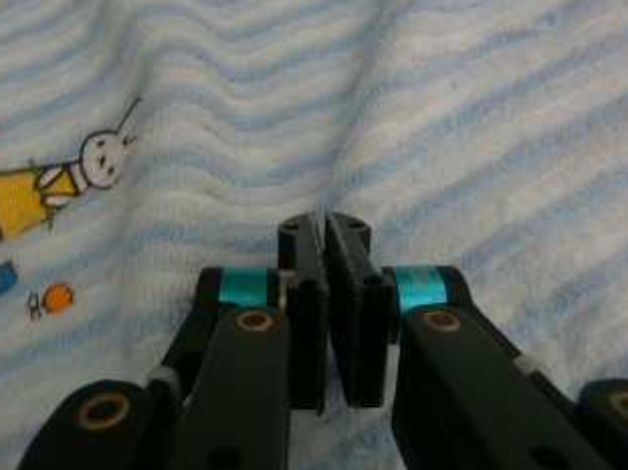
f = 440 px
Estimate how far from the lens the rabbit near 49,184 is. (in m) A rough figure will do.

The depth is 0.15 m.

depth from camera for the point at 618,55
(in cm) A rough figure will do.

Looks like 17 cm.

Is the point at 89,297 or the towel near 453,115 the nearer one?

The point at 89,297.

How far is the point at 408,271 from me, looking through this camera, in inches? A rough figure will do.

Roughly 3 in.

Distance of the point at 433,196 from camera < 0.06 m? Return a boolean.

False

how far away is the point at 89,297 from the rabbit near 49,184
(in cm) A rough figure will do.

It's about 5 cm.

